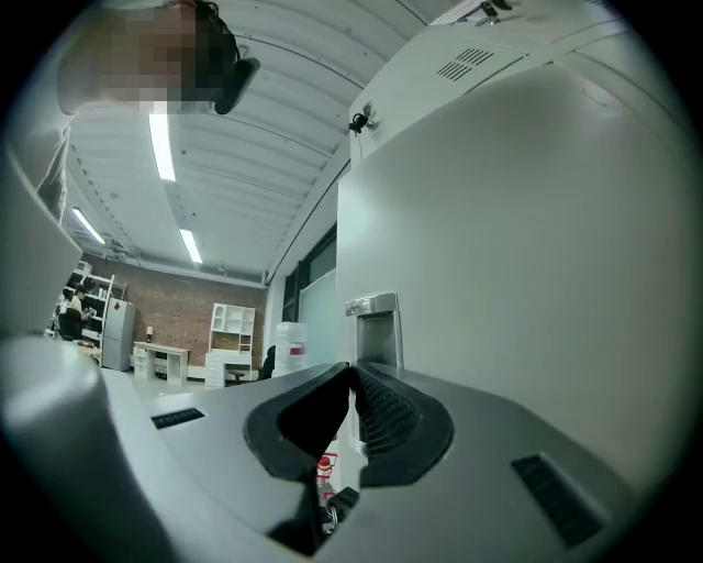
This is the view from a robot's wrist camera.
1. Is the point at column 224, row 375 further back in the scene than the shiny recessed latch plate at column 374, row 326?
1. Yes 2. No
1
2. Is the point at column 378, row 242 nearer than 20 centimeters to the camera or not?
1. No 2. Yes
2
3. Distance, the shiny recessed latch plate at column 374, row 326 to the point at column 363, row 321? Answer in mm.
9 millimeters
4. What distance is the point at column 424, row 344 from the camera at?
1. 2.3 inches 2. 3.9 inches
2
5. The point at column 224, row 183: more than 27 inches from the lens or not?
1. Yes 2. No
1
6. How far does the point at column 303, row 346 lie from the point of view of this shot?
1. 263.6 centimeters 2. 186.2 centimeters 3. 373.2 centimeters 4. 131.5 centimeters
4
